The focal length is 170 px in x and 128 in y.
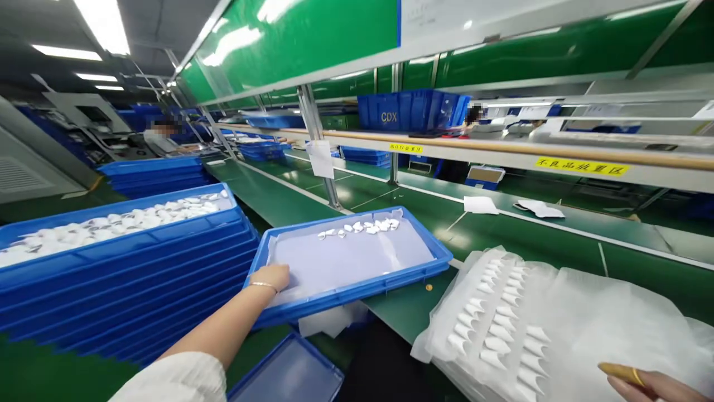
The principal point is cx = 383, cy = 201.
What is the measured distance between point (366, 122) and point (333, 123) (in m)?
0.22

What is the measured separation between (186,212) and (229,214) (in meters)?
0.24

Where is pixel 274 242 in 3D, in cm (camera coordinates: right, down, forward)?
(-40.5, 20.5, 64.8)

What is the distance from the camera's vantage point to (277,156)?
220.2 centimetres

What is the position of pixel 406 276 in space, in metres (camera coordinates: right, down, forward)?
(0.068, 0.281, 0.488)

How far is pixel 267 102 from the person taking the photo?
6.495 ft

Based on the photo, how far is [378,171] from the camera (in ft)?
6.26

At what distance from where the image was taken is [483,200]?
107.7 centimetres

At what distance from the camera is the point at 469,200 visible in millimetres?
1083

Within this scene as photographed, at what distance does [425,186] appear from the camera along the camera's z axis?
9.568ft

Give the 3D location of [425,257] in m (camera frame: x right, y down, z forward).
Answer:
(0.138, 0.245, 0.566)

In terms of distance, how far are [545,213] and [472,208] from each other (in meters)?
0.36

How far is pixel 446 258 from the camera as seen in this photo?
19.69 inches

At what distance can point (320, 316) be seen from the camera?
0.79 m

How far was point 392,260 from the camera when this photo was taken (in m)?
0.56
